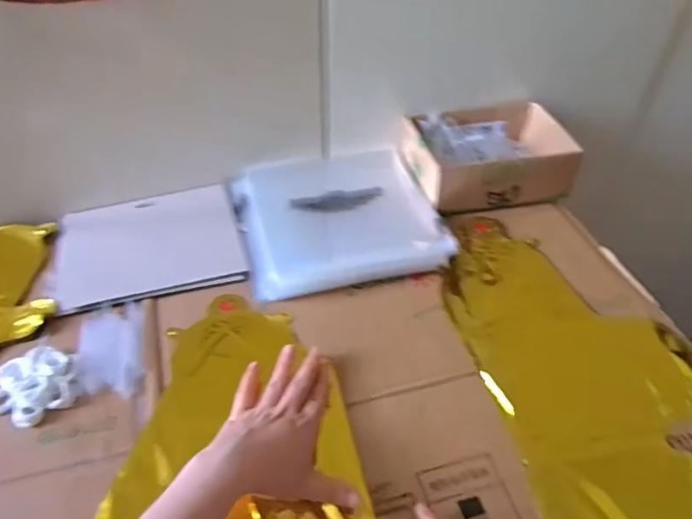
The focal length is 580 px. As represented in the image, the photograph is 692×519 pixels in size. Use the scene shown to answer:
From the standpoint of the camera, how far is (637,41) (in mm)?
765

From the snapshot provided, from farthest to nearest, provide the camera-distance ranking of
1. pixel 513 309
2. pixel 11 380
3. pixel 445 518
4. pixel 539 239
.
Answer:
pixel 539 239, pixel 513 309, pixel 11 380, pixel 445 518

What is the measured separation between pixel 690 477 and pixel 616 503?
71 millimetres

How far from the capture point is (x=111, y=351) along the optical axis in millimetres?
549

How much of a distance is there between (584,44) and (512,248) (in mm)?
336

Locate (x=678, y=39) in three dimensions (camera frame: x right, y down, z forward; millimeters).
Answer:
(436, -289, 763)

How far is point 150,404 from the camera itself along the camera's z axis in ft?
1.71

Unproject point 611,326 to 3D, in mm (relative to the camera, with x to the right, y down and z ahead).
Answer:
(263, 67, 575)

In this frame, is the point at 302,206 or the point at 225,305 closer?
the point at 225,305

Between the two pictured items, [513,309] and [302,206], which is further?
[302,206]

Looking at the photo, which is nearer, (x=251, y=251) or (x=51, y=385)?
(x=51, y=385)

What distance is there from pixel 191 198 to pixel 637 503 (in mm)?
569

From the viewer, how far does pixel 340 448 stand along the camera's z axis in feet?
1.70

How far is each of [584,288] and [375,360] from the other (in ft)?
0.81

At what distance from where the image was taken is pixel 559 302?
59.7 centimetres

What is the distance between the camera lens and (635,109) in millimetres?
850

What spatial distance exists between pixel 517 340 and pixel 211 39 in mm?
519

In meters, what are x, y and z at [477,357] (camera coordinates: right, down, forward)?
(0.126, 0.095, 0.556)

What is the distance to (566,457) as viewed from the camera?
1.612 feet

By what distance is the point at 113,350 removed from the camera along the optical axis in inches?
21.71

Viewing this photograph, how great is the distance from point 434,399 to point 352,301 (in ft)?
0.46

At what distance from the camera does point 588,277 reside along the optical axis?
630 mm

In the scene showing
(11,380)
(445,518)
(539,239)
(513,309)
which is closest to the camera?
(445,518)
